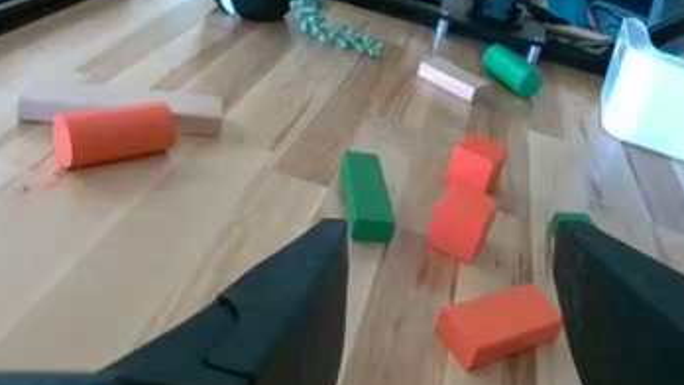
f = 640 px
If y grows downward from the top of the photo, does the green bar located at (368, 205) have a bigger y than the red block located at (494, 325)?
No.
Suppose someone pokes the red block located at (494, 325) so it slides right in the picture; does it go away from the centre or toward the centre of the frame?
Away from the centre.
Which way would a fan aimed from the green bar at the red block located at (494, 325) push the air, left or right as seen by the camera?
Right.
